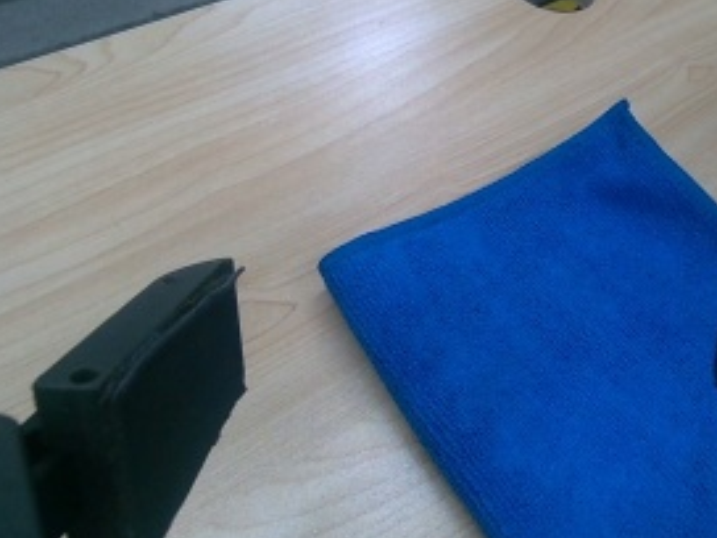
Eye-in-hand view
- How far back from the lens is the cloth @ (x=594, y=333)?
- Seen from the camera, the cloth @ (x=594, y=333) lies at a depth of 197 mm.
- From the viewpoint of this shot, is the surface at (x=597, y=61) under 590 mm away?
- Yes.
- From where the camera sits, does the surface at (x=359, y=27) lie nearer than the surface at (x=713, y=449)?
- No.
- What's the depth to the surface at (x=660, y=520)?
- Looking through the camera, the surface at (x=660, y=520) is about 164 mm away.
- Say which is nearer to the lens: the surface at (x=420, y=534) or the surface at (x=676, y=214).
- When the surface at (x=420, y=534) and the surface at (x=676, y=214) are compared by distance to the camera, the closer is the surface at (x=420, y=534).
